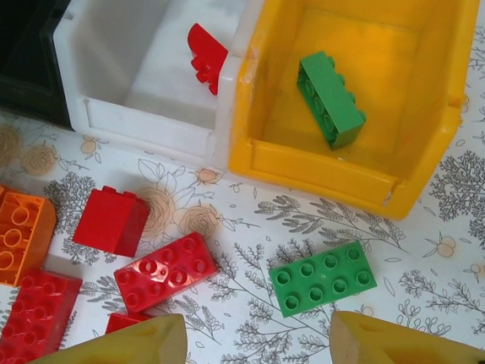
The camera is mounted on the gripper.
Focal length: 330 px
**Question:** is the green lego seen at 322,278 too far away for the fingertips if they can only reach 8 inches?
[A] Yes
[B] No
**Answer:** B

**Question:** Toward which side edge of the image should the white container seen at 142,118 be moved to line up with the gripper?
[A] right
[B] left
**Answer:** A

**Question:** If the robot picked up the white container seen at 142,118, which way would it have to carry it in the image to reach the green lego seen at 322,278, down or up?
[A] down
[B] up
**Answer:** A

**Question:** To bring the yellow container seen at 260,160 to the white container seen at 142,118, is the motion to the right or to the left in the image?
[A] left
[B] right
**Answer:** A

